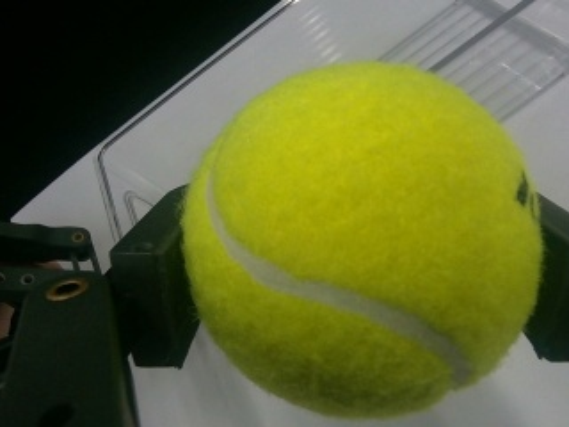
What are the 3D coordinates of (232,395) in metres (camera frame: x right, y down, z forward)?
(-0.028, 0.098, 0.211)

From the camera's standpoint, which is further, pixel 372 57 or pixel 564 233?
pixel 372 57

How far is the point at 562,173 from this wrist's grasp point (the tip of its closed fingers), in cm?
14.3

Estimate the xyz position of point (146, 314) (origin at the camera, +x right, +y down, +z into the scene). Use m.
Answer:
(-0.026, 0.019, 0.076)

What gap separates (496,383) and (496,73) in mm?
173

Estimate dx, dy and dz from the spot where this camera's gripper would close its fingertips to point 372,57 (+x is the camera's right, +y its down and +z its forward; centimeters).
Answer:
(4.3, -11.6, 15.5)

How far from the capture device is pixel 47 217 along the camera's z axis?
13.60 inches

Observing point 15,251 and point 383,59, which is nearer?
point 15,251

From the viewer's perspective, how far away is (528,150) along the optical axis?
0.195 metres

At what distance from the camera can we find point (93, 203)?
32.6 centimetres

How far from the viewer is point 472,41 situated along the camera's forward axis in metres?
0.151

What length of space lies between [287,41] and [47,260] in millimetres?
216

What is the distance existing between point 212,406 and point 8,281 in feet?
0.380

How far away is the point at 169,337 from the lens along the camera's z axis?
0.078 metres

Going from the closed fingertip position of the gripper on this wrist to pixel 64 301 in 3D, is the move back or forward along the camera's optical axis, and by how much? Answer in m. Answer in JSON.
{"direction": "back", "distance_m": 0.041}

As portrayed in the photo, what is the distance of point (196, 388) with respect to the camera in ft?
0.730

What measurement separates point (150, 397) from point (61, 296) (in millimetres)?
190

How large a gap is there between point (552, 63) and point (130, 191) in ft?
0.827

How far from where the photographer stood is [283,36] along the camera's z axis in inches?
11.55

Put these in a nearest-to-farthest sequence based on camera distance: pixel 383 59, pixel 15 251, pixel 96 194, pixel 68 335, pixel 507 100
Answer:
pixel 68 335
pixel 15 251
pixel 507 100
pixel 383 59
pixel 96 194

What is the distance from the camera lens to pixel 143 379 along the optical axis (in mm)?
240

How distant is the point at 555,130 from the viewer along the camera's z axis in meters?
0.193

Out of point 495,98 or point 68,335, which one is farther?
point 495,98

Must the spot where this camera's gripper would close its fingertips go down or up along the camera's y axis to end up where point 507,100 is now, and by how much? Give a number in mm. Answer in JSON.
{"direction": "up", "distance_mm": 71}

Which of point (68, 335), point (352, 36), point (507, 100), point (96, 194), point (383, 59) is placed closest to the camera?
point (68, 335)

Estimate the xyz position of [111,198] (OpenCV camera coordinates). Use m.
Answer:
(-0.089, -0.008, 0.207)

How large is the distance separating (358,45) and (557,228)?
24.1 cm
